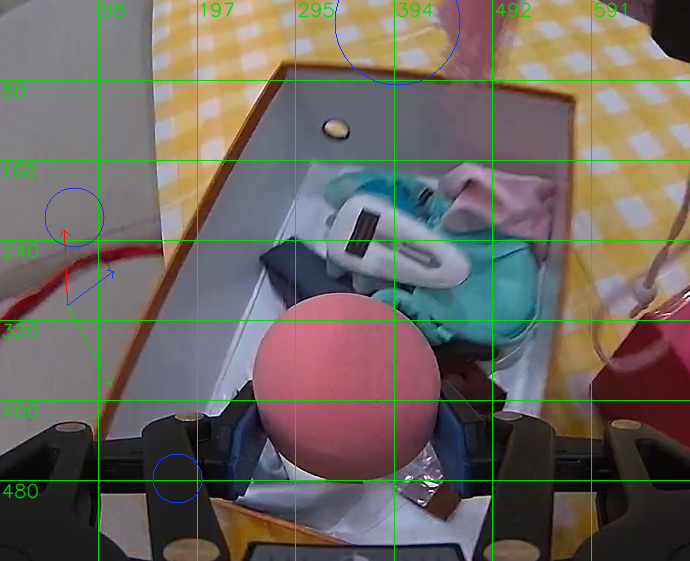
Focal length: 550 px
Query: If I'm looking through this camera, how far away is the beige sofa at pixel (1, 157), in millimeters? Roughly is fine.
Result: about 547 millimeters
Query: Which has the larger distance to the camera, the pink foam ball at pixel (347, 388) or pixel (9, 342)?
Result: pixel (9, 342)
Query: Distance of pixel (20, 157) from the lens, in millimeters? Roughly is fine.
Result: about 542 millimeters
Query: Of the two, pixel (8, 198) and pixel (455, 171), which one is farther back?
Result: pixel (8, 198)
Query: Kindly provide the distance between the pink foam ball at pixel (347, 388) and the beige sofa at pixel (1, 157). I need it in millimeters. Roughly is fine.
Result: about 614 millimeters
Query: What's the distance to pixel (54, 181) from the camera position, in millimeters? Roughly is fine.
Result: about 513 millimeters
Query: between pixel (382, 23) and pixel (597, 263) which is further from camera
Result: pixel (382, 23)
